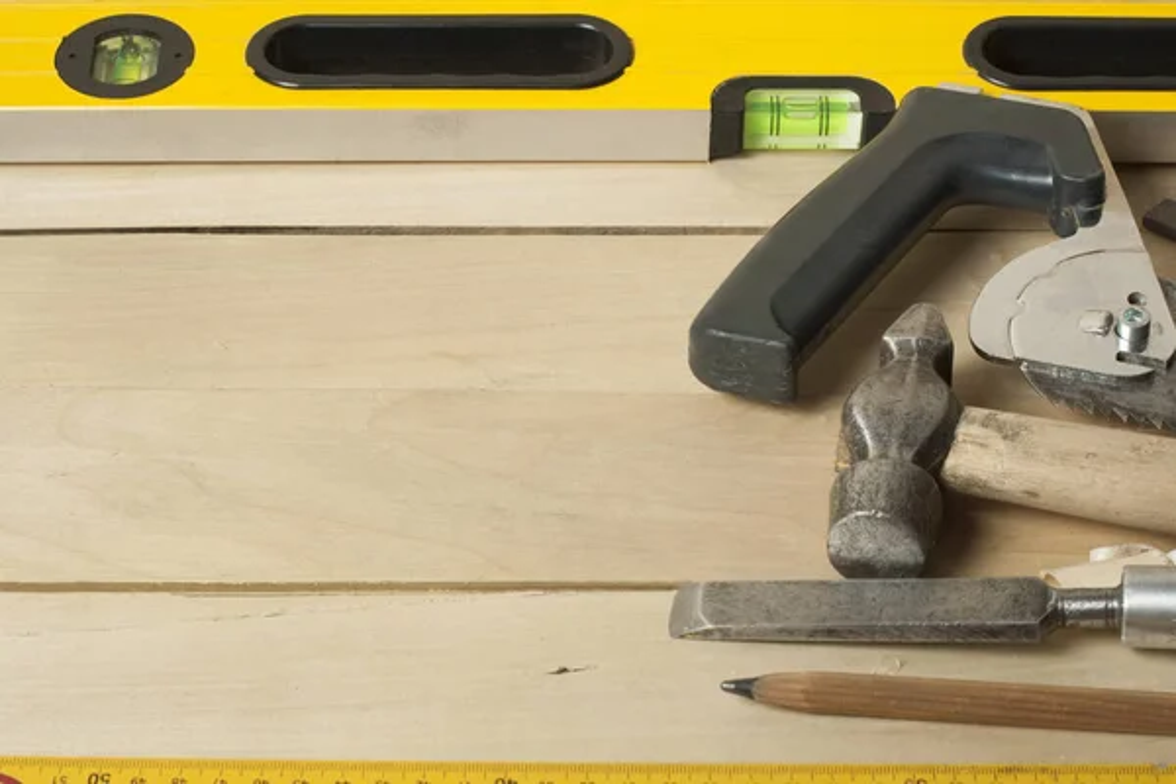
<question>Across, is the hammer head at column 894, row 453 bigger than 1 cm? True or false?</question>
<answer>true</answer>
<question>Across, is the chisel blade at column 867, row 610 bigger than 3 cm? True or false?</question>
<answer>false</answer>
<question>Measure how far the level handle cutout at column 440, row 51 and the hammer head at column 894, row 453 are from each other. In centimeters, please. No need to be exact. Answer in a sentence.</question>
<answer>The direct distance between the level handle cutout at column 440, row 51 and the hammer head at column 894, row 453 works out to 23 cm.</answer>
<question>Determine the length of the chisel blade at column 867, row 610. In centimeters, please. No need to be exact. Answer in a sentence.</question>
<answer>In the real world, the longest dimension of the chisel blade at column 867, row 610 is about 9 cm.</answer>
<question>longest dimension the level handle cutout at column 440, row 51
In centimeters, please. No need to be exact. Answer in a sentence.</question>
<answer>Along its longest axis, the level handle cutout at column 440, row 51 measures 12 cm.</answer>
